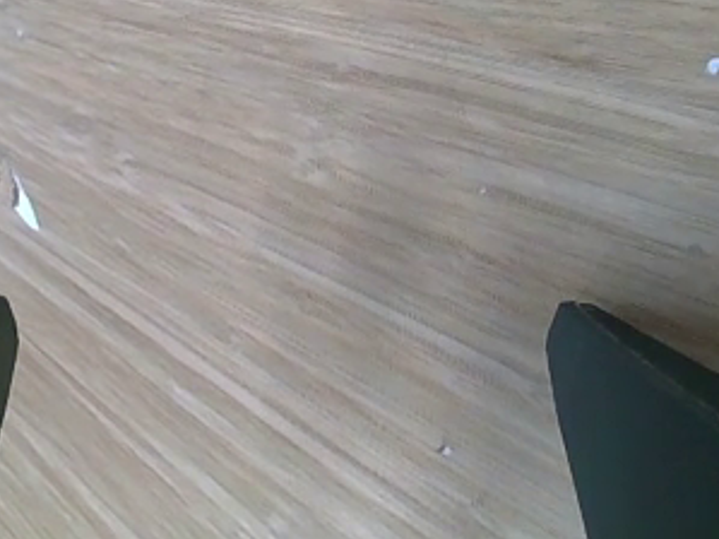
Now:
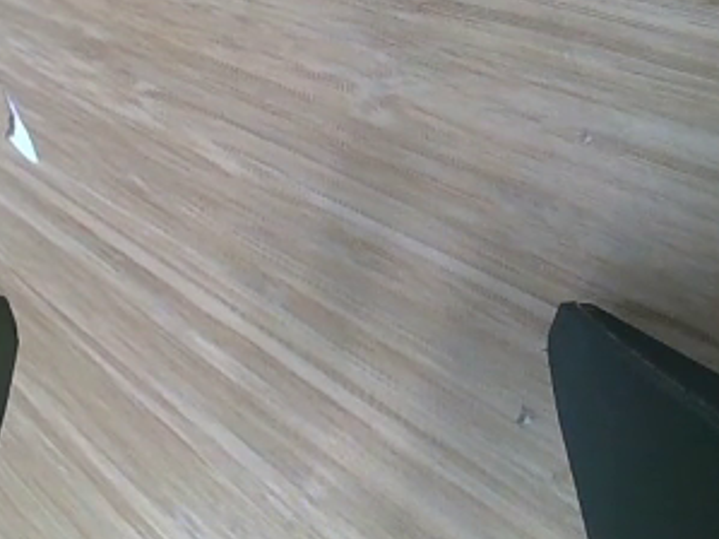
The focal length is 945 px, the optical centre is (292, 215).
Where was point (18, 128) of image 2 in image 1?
[21, 198]
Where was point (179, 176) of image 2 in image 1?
[155, 238]
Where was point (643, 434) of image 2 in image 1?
on the gripper
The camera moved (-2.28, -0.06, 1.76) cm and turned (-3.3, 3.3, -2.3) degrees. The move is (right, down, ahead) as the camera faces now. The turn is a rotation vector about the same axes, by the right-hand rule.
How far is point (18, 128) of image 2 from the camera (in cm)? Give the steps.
Same point in image 1: (21, 198)
Lens distortion: small
With the camera's turn undone = (21, 198) rotated by (3.3, -3.3, 2.3) degrees = (-38, 130)
Disparity in x = -38 - 18 = -56 px
Pixels from centre = -38 - 292 = -330 px
Depth = (focal length · move right - pixels from centre · move ahead) / disparity = (945 · (-2.28) - (-330) · 1.76) / (-56) = (-2154.6 - (-580.8)) / (-56) = -1573.8 / (-56) = 28.1 cm
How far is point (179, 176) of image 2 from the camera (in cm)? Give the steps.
Same point in image 1: (155, 238)
Lens distortion: small
With the camera's turn undone = (155, 238) rotated by (3.3, -3.3, 2.3) degrees = (99, 177)
Disparity in x = 99 - 179 = -80 px
Pixels from centre = 99 - 292 = -193 px
Depth = (focal length · move right - pixels from centre · move ahead) / disparity = (945 · (-2.28) - (-193) · 1.76) / (-80) = (-2154.6 - (-339.68)) / (-80) = -1814.92 / (-80) = 22.7 cm
